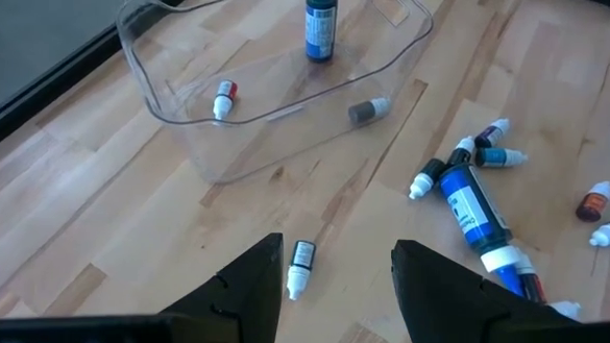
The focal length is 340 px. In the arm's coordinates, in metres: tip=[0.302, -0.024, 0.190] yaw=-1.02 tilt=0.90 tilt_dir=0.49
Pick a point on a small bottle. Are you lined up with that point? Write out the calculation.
Small bottle: pixel (601, 194)
Spot straight below the gripper: (305, 338)
Offset right in the picture ~ 0.275 m
Offset up in the picture ~ 0.121 m
Picture right, in the arm's axes = (cos(yaw), sin(yaw)) = (cos(-1.02), sin(-1.02)) = (0.523, -0.852)
Picture up, in the arm's axes = (-sin(yaw), cos(yaw)) = (0.852, 0.523)
Move = offset right * picture right + offset up * picture up = 0.275 * (0.523, -0.852) + 0.121 * (0.852, 0.523) = (0.247, -0.171) m
New position = tip + move = (0.302, -0.024) + (0.247, -0.171) = (0.549, -0.195) m
Length of the move = sqrt(0.247**2 + (-0.171)**2) = 0.300 m
Lined up (within 0.02 m)? 0.300 >= 0.02, so no
